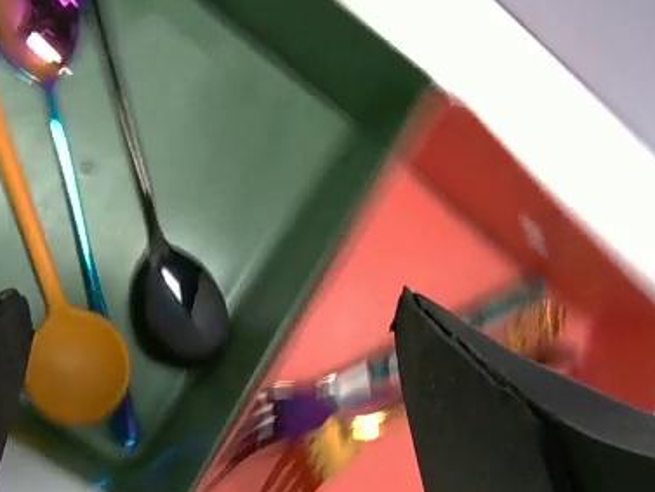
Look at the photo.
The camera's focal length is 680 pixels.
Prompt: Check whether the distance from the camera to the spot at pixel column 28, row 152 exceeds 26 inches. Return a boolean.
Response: false

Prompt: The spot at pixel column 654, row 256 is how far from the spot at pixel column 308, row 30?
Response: 10.6 inches

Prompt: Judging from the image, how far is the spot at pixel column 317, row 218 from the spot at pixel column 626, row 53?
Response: 7.9 inches

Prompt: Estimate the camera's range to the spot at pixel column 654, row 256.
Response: 17.1 inches

